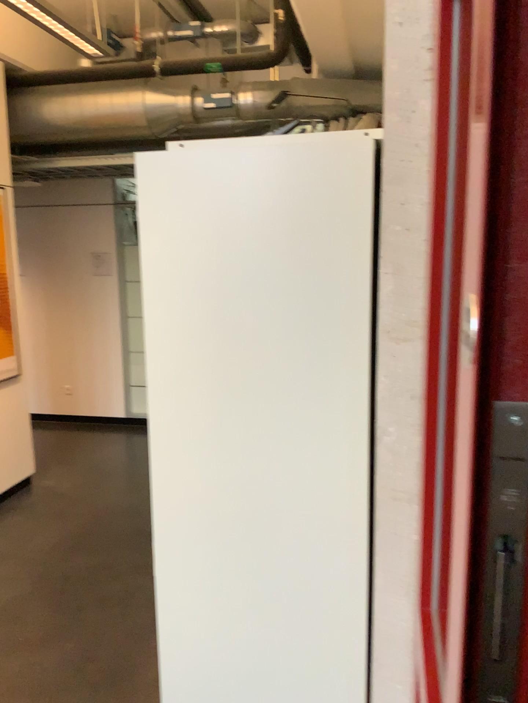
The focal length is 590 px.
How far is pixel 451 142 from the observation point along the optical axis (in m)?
0.85

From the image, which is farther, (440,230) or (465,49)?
(440,230)

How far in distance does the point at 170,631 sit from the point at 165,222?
3.16 ft

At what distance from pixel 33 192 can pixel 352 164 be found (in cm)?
440

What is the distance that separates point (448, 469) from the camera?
943 millimetres

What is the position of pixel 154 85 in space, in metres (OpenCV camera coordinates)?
(-0.74, -1.77, 4.01)

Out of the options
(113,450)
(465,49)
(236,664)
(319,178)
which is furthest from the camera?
(113,450)

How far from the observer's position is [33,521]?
3.68 m

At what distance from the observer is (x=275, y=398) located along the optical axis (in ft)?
4.15

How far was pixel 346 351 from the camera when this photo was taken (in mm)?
1212

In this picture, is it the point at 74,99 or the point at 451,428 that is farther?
the point at 74,99

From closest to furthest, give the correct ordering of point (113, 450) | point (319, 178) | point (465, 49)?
point (465, 49) → point (319, 178) → point (113, 450)

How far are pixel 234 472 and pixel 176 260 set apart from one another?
1.59ft

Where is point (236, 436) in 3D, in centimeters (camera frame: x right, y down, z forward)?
(-6, 21, 130)

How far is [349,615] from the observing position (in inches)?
51.0

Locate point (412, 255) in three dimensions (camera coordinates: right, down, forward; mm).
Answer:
(260, -154, 1019)

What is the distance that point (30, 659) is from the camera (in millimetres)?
2451

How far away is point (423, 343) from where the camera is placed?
97 cm

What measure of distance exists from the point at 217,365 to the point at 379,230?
450mm

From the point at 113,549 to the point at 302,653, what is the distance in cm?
229

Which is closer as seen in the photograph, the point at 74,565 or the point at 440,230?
the point at 440,230

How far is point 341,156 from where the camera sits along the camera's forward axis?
1.16 meters

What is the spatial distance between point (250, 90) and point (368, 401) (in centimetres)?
341
